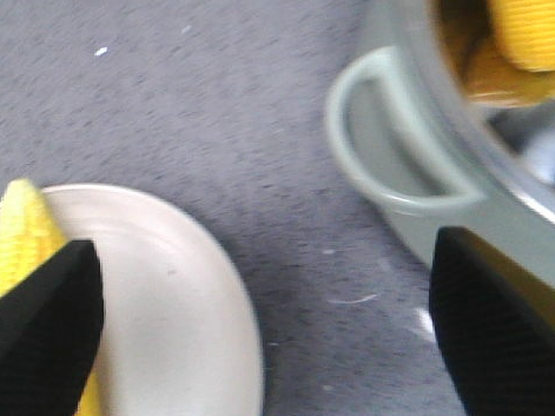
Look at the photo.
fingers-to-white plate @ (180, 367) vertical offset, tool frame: 15.3 centimetres down
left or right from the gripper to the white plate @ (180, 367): Left
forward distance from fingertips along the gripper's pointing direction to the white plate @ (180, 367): 13.1 centimetres
